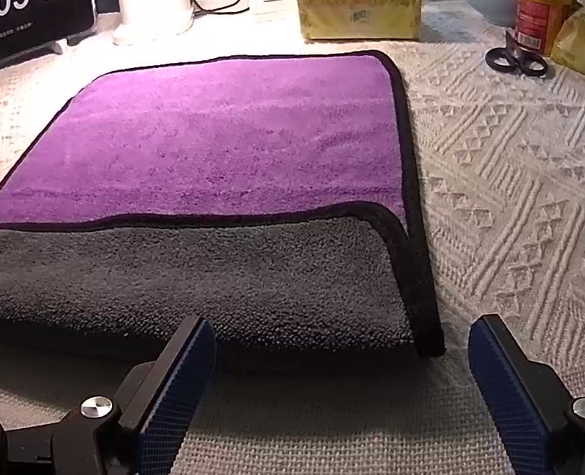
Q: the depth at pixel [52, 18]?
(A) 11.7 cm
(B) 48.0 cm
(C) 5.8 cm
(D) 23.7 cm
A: (B)
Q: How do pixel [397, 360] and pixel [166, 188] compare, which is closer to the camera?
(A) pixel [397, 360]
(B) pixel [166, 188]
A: (A)
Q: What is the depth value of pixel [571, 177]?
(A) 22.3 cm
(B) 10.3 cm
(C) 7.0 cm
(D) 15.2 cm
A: (A)
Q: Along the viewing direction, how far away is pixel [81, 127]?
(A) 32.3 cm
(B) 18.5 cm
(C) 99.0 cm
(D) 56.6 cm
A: (A)
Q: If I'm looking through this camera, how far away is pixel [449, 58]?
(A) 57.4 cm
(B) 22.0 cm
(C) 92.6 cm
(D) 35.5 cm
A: (D)
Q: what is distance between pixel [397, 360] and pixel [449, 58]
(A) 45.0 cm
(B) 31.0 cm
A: (B)
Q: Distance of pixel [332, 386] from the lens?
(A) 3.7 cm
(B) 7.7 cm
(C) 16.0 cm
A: (C)
